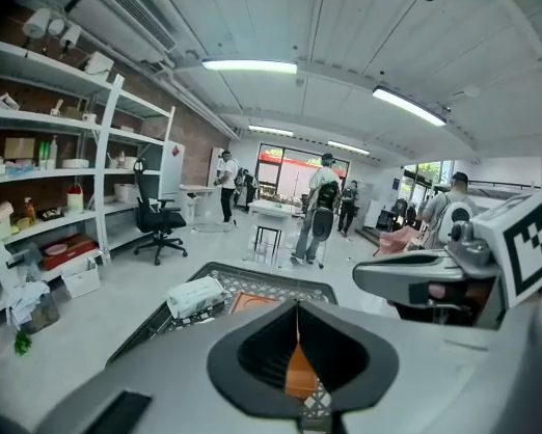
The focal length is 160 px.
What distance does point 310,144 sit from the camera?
4.499 metres

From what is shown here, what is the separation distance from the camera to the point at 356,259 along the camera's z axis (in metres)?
2.662

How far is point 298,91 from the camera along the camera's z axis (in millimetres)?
2426

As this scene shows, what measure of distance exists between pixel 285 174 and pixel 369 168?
2.777 meters

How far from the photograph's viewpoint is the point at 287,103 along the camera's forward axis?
9.615 ft

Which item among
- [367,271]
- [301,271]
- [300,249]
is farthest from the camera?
[300,249]

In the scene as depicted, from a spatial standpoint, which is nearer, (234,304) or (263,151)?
(234,304)

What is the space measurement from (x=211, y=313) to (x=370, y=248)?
3.911 m

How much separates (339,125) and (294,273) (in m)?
3.527

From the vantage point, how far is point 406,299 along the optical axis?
9.2 cm

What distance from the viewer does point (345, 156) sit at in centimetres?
442.9

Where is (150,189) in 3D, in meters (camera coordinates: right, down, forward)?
(-1.886, -0.430, 2.157)

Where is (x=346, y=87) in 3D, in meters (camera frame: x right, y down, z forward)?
(1.138, -2.109, 1.923)

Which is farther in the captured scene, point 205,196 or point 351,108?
point 205,196

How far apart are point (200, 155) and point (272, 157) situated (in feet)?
6.879

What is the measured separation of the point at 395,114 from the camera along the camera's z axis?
2.043m

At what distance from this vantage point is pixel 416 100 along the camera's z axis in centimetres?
142.4

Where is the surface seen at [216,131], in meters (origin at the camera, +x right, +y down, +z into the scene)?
(-1.713, -2.613, 4.433)

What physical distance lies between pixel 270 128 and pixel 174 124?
233.9 cm

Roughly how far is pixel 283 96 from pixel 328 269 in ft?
10.932

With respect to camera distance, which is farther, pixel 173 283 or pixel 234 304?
pixel 173 283

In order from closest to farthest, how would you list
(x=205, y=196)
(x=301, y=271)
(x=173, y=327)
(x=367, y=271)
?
(x=367, y=271) → (x=173, y=327) → (x=301, y=271) → (x=205, y=196)

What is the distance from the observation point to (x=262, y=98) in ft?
9.593
